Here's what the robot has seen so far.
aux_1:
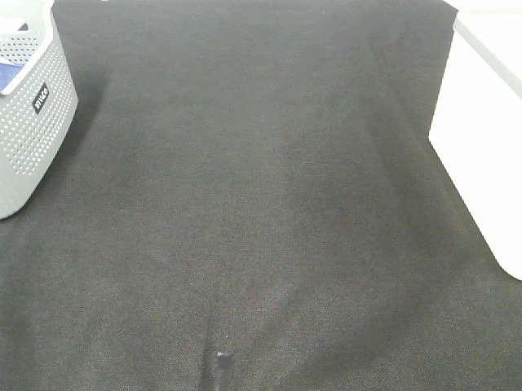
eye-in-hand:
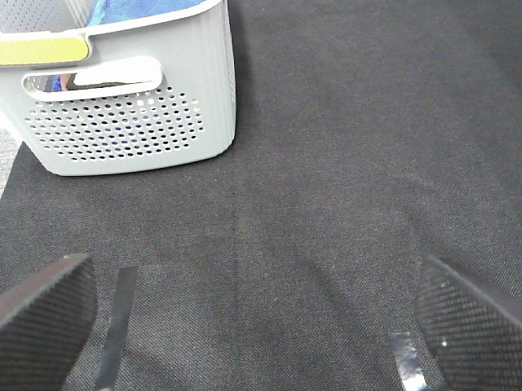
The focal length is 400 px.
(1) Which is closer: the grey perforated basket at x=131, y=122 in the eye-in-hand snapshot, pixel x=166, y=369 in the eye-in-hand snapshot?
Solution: Pixel x=166, y=369 in the eye-in-hand snapshot is closer.
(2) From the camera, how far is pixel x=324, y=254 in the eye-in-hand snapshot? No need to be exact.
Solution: Approximately 38 cm.
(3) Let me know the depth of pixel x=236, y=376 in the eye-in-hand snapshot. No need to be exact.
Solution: Close to 32 cm.
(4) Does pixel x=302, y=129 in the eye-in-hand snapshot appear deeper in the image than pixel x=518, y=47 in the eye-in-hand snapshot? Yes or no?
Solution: no
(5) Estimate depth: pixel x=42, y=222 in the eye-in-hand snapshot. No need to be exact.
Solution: 43 cm or so.
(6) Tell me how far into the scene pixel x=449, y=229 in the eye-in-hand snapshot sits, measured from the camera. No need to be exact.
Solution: Somewhere near 39 cm.
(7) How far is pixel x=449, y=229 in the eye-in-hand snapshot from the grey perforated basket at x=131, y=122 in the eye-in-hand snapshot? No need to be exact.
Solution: Somewhere around 33 cm.
